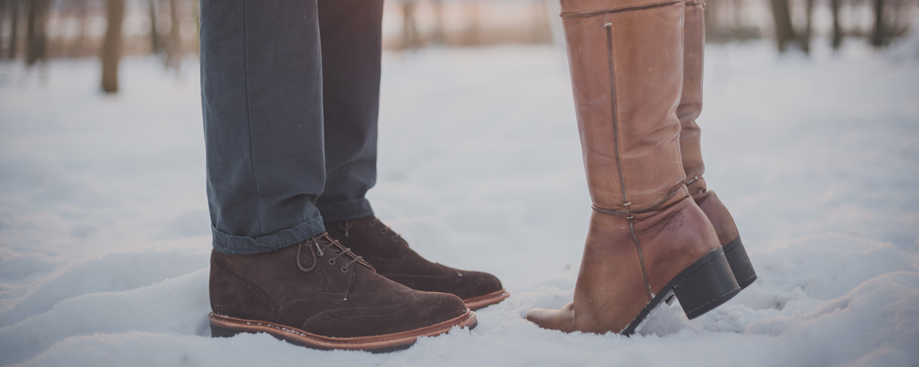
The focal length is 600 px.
Quick one: depth of the brown suede wingtip boot at <324, 299>? 66.4 cm
Estimate the camera's range to the cuffed trouser hem at <265, 241>. 65.3 cm
If I'm looking through this camera, how far away is point <212, 41>? 62.3 cm
Compute the depth of the leather welt sole at <337, 343> in camera coordinates. 65.2 cm
I need the actual distance from the cuffed trouser hem at <265, 241> to the brown suede wingtip boot at <324, 299>, not the on-screen one. 9.1 cm
